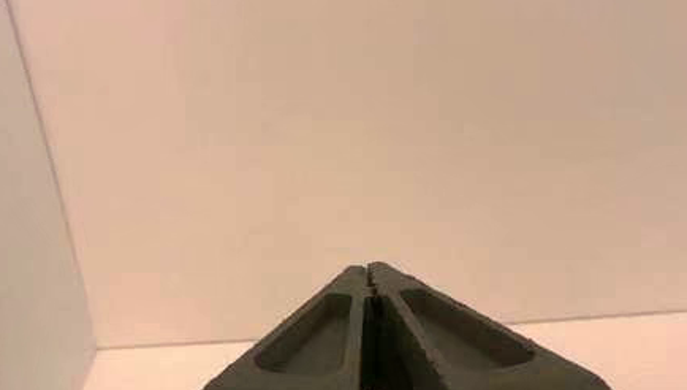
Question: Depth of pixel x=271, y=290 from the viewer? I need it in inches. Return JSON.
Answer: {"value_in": 27.2}

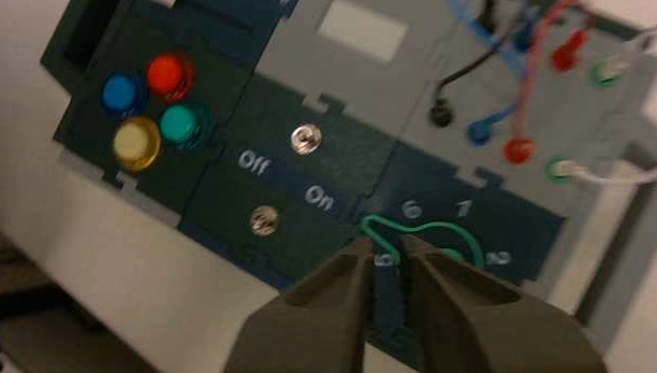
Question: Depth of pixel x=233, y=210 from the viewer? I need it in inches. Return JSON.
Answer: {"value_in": 10.9}

